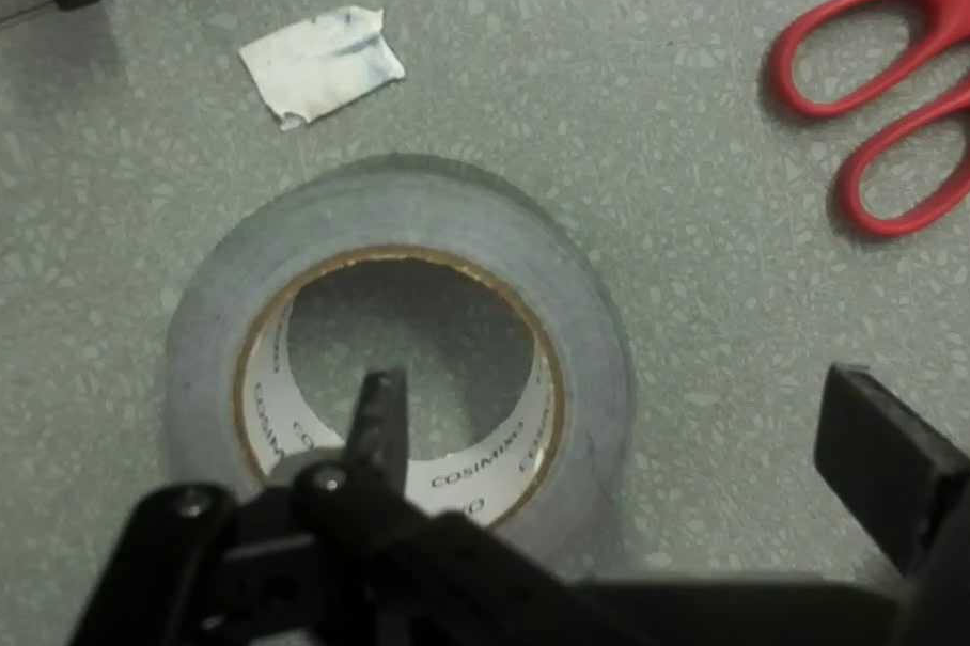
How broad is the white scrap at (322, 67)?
2.6 cm
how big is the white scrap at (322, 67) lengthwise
3.9 cm
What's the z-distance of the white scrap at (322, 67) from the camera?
22.2 cm
